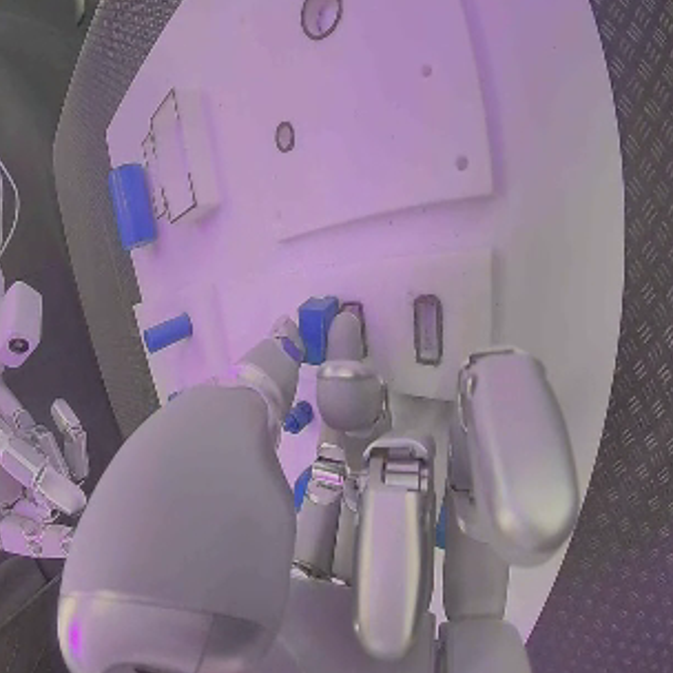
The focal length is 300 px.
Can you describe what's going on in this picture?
A grey robot hand holds a small blue block over a pale board with slots and holes, with other blue pieces lying around on a white table and part of another robot hand visible at the left.
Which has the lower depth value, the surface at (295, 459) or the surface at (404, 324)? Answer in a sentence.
Comparing the surface at (295, 459) with the surface at (404, 324), the nearer to the camera is the surface at (404, 324).
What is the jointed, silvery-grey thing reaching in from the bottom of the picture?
It is a robot hand with several fingers.
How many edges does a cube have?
Twelve edges
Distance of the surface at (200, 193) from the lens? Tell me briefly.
The surface at (200, 193) sits 17.0 centimetres from the camera.
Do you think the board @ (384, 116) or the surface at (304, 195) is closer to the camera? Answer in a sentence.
Between the board @ (384, 116) and the surface at (304, 195), the one that comes first in depth is the board @ (384, 116).
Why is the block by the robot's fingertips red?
The block by the fingertips is actually blue, not red.
